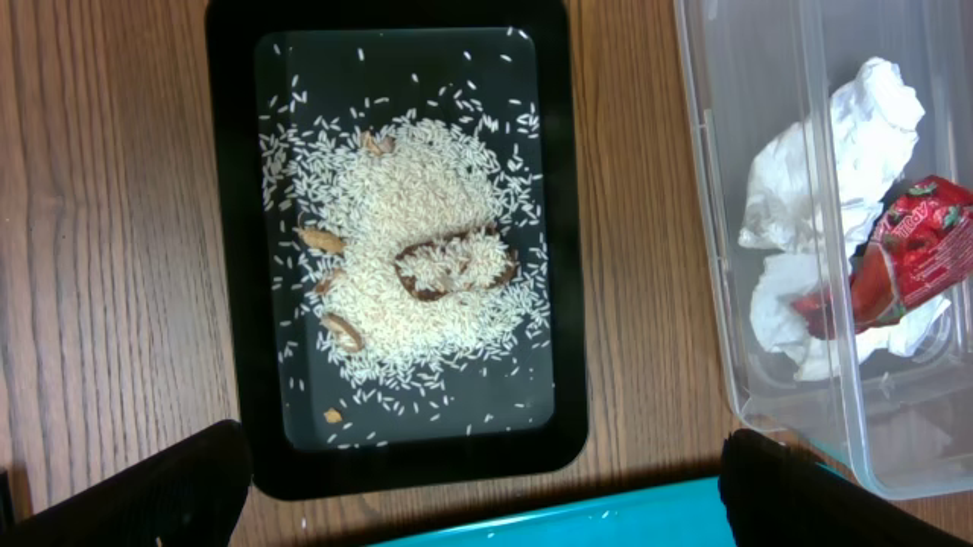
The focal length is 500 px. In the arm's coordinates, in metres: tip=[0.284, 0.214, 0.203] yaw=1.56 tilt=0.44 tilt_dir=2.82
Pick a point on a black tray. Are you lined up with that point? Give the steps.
Black tray: at (259, 31)
Spot straight below the gripper: (437, 319)
Gap right in the picture: about -0.103 m
Gap up in the picture: about 0.167 m
Picture right, in the arm's axes = (cos(yaw), sin(yaw)) = (cos(1.56), sin(1.56)) = (0.011, 1.000)
Picture up, in the arm's axes = (-sin(yaw), cos(yaw)) = (-1.000, 0.011)
Move = gap right * picture right + gap up * picture up = -0.103 * (0.011, 1.000) + 0.167 * (-1.000, 0.011) = (-0.168, -0.101) m
Goal = tip + move = (0.284, 0.214) + (-0.168, -0.101) = (0.116, 0.113) m
Length of the move = sqrt((-0.168)^2 + (-0.101)^2) = 0.196 m
Lined up (within 0.02 m)? 0.196 >= 0.02, so no
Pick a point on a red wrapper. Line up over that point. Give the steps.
Red wrapper: at (917, 263)
Spot straight below the gripper: (437, 319)
Gap right in the picture: about 0.293 m
Gap up in the picture: about 0.036 m
Picture right, in the arm's axes = (cos(yaw), sin(yaw)) = (cos(1.56), sin(1.56)) = (0.011, 1.000)
Picture up, in the arm's axes = (-sin(yaw), cos(yaw)) = (-1.000, 0.011)
Move = gap right * picture right + gap up * picture up = 0.293 * (0.011, 1.000) + 0.036 * (-1.000, 0.011) = (-0.033, 0.293) m
Goal = tip + move = (0.284, 0.214) + (-0.033, 0.293) = (0.251, 0.507) m
Length of the move = sqrt((-0.033)^2 + 0.293^2) = 0.295 m
Lined up already (within 0.02 m)? 0.295 >= 0.02, so no
